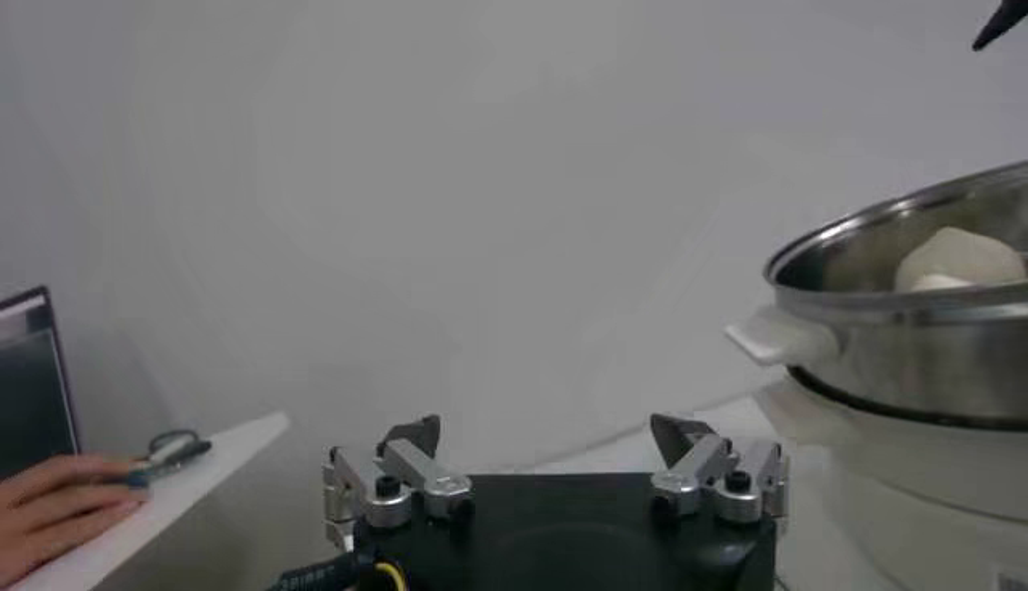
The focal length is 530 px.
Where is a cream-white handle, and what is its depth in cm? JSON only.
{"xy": [779, 339], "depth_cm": 33.2}
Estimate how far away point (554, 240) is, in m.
0.681
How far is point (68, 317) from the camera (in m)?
0.765
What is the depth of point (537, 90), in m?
0.654
